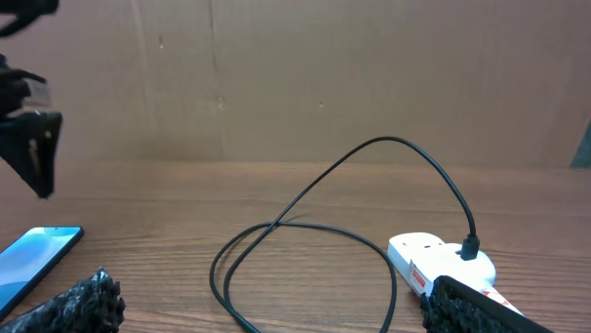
- how far sideways is the phone from the tool tip
A rough figure will do.
- Just about 30 centimetres left.
- Estimate the distance between the camera and the phone. A rough figure will do.
- It's about 34 centimetres away.
